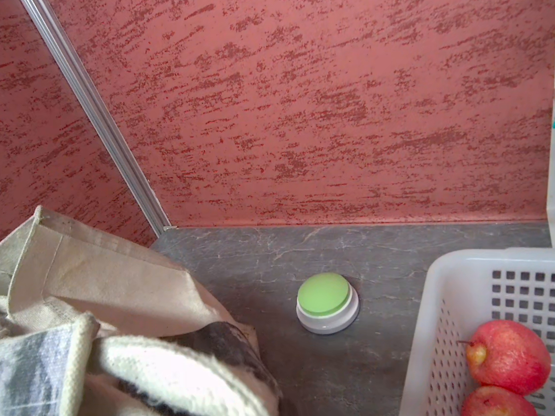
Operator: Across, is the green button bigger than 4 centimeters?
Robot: Yes
